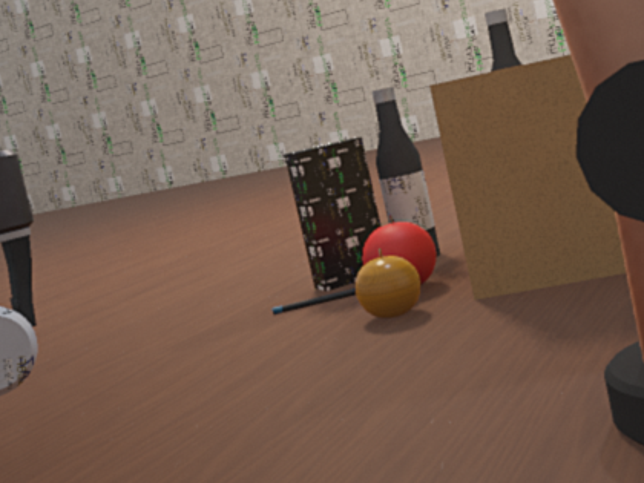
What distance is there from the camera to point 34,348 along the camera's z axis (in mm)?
661

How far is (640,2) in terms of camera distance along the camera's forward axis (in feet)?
1.39

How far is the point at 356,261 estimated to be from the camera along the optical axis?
1086 mm

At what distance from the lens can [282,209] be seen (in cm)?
223.9

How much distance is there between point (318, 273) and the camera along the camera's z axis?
3.556 ft

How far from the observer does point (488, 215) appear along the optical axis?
0.85 metres

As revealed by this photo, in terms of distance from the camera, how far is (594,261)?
0.83m
